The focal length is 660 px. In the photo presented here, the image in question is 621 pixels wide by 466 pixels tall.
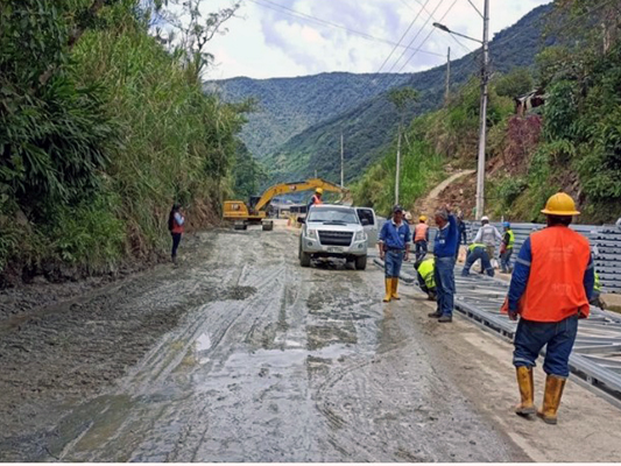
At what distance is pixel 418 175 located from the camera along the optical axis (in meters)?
46.7

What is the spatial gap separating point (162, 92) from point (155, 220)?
3.57 m

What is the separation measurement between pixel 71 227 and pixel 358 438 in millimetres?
9551

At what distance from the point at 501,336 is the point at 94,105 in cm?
829

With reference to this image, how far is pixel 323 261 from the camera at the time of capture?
66.7ft

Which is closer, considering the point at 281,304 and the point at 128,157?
the point at 281,304

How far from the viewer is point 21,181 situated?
10659 mm

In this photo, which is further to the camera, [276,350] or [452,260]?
[452,260]

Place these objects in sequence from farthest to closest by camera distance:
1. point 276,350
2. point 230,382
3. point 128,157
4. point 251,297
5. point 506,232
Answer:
point 506,232, point 128,157, point 251,297, point 276,350, point 230,382

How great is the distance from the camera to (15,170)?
10222mm

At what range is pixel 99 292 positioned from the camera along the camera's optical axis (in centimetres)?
1245

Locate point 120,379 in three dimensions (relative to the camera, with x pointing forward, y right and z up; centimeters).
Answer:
(655, -190, -146)

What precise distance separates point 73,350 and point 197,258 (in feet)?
42.0

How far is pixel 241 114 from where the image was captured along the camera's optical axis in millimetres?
45206

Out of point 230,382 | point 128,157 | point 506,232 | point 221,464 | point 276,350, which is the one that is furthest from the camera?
point 506,232

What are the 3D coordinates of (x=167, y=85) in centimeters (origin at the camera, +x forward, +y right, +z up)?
(1872, -410, 421)

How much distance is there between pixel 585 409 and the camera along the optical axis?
597 cm

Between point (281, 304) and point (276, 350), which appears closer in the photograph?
point (276, 350)

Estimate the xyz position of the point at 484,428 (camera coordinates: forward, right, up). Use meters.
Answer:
(5.31, 1.41, -1.58)

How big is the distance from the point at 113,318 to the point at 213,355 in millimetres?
2921

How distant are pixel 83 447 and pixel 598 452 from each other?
3749mm

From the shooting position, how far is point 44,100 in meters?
10.8

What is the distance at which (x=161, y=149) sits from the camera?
17.7m
